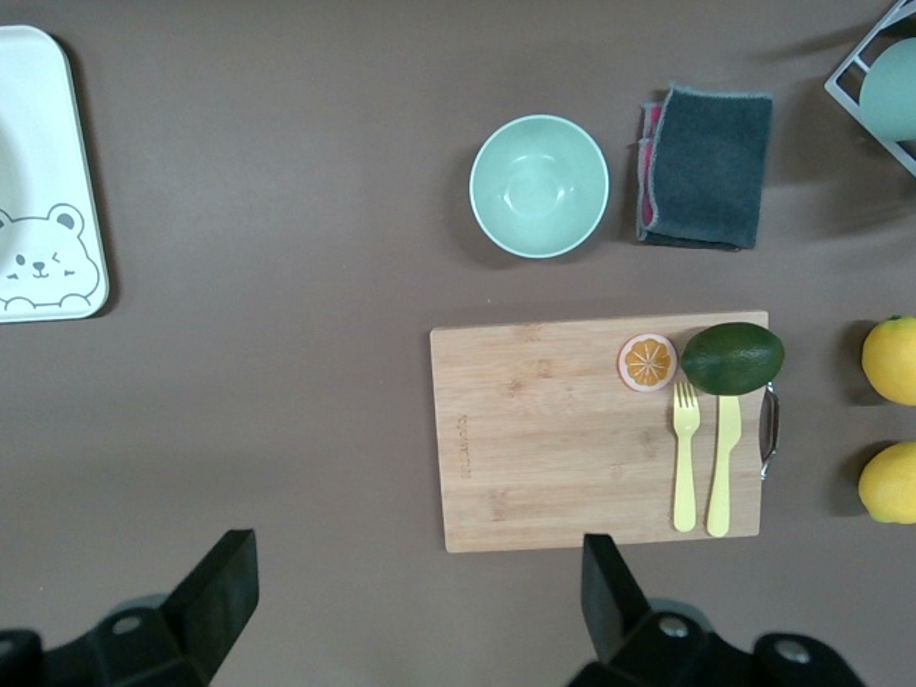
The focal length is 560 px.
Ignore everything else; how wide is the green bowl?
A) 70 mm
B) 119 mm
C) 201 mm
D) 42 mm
B) 119 mm
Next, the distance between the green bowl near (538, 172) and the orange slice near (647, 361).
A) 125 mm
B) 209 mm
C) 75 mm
B) 209 mm
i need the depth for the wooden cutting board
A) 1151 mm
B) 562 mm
B) 562 mm
